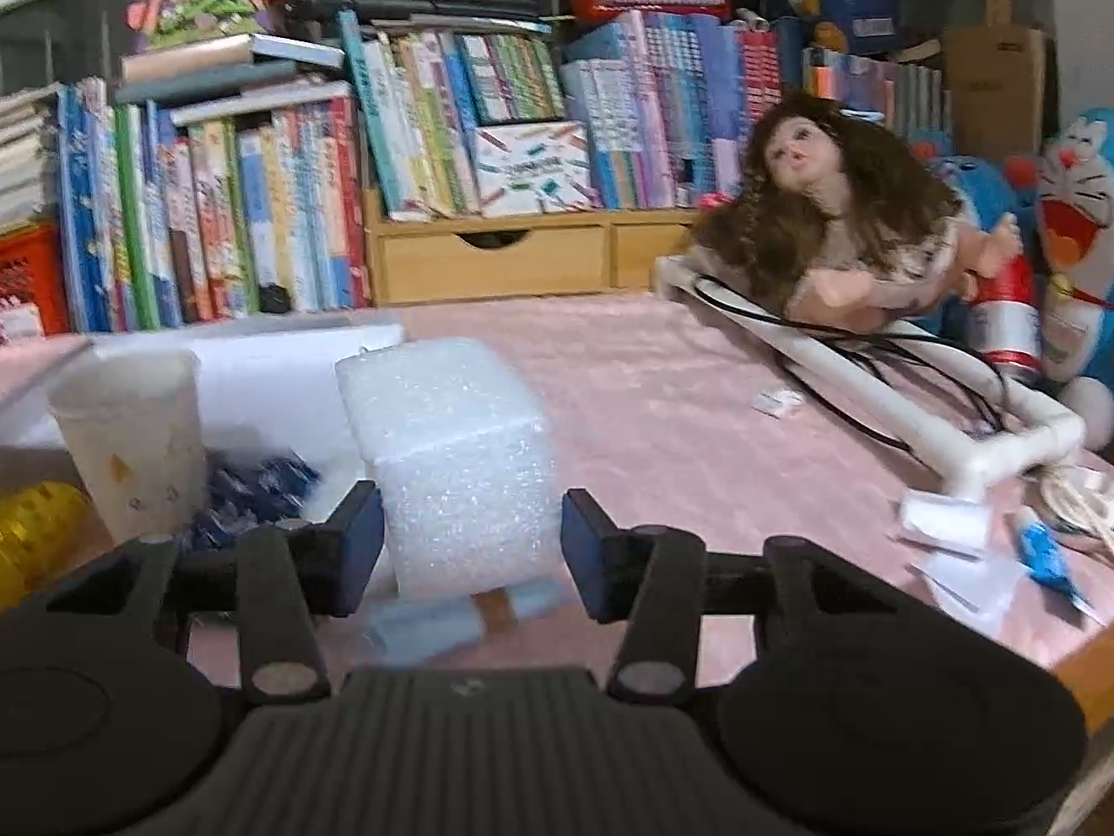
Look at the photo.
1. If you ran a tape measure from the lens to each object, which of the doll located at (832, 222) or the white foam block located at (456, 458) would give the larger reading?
The doll.
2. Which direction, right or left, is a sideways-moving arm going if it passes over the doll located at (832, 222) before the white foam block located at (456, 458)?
Left.
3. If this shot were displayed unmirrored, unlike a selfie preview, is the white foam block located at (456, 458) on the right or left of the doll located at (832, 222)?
Left.
